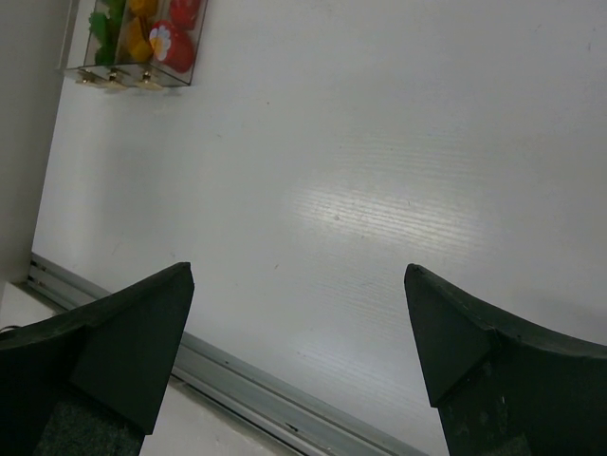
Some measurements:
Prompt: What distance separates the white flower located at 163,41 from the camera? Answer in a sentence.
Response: From the lens, the white flower located at 163,41 is about 0.464 meters away.

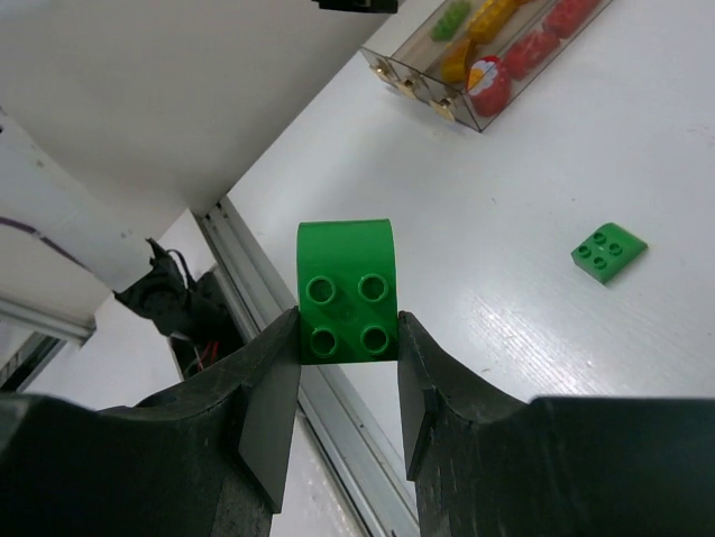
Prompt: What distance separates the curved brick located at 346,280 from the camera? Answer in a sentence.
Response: From the lens, the curved brick located at 346,280 is about 0.142 meters away.

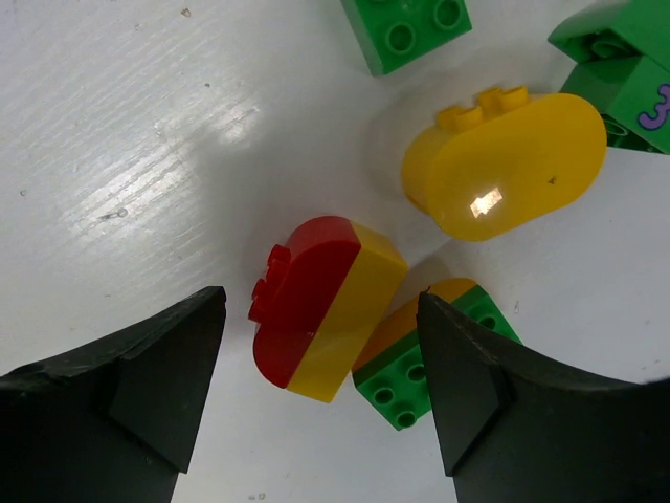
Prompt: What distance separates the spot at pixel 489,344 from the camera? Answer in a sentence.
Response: From the lens, the spot at pixel 489,344 is about 0.094 meters away.

